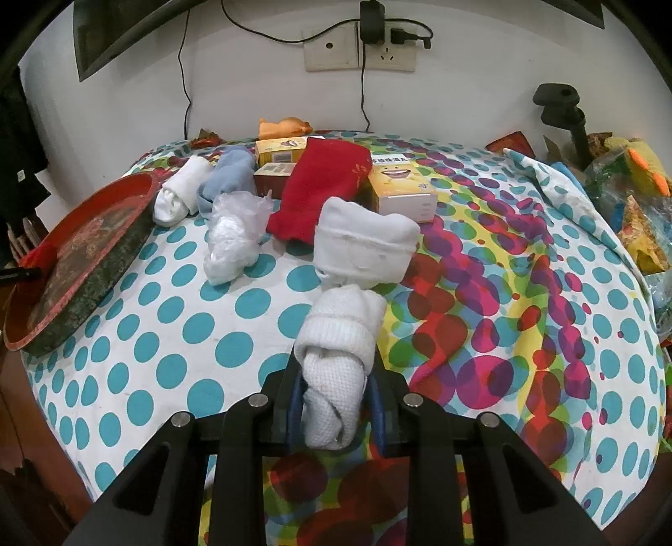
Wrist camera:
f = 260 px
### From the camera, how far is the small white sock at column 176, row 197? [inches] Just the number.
8.5

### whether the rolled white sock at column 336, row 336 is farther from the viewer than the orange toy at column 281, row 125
no

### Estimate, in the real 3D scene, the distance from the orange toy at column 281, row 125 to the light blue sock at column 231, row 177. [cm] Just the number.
17.8

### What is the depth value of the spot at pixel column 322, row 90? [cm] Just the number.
32.9

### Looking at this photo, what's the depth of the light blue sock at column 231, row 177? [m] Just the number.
0.201

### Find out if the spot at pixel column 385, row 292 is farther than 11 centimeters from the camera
yes

